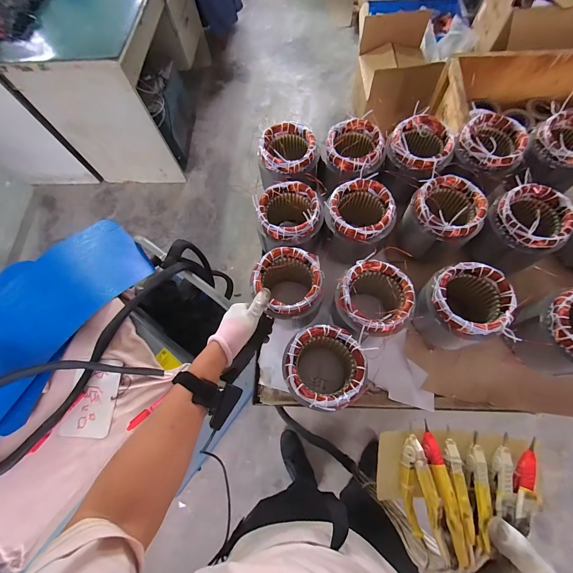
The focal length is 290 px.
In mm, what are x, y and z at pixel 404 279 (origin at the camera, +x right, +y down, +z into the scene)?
(233, -15, 568)

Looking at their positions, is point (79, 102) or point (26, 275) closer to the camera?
point (26, 275)

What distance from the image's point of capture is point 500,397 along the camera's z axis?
629mm

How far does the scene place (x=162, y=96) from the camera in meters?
1.719

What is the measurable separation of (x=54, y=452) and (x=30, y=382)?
0.150 metres

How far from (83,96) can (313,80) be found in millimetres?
1624

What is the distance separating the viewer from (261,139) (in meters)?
0.721

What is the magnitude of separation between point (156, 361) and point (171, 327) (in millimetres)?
131

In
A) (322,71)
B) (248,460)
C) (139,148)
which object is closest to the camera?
(248,460)

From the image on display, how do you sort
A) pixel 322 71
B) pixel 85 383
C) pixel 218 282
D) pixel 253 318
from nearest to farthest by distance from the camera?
pixel 253 318, pixel 85 383, pixel 218 282, pixel 322 71

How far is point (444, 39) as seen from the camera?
1.943 meters

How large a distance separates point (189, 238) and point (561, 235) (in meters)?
1.716

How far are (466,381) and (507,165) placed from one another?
50.9cm

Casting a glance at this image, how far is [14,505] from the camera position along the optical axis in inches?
21.76

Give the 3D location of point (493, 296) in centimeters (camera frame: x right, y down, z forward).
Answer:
(41.2, 1.9, 57.5)

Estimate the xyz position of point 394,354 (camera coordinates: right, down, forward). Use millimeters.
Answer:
(249, 158, 665)

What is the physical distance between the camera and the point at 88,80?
1427 millimetres

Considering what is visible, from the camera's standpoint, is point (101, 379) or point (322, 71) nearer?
point (101, 379)

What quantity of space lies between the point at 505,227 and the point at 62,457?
3.366 ft

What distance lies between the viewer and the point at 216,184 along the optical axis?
1995 mm

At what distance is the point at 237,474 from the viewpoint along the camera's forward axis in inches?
50.21

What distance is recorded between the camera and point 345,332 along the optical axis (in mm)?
533
